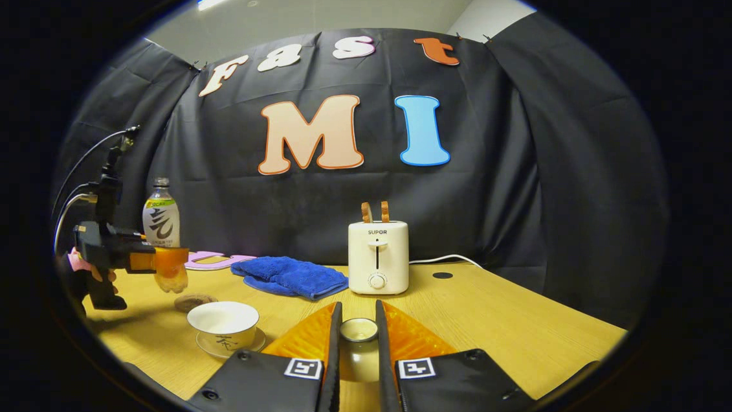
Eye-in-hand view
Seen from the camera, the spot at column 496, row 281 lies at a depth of 43.8 cm.
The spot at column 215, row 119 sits 72.1 cm from the camera.
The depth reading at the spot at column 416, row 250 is 71.3 cm.
